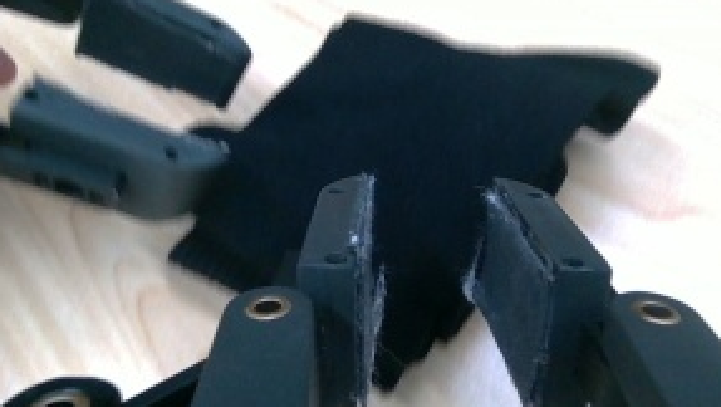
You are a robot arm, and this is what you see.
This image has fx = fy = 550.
Query: Judging by depth only, is pixel column 162, row 229 nearer to the viewer than pixel column 320, row 13? Answer in JSON.
Result: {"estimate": true}
Query: Judging by depth only, is pixel column 639, row 310 nearer to the viewer than pixel column 553, row 3? Answer in JSON.
Result: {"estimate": true}
Query: Judging by depth only, is pixel column 300, row 99 nearer to the viewer than pixel column 260, row 255? Answer in JSON.
Result: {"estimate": false}
Query: How far away does pixel column 697, row 56 sit from the point where this was shot, in metres? A rough figure will do. Answer in JSON.
Result: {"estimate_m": 0.19}
Query: What's the length of the vector from pixel column 697, row 56 to pixel column 162, row 229, in metres? A rough figure will do. Answer in JSON.
Result: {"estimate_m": 0.19}
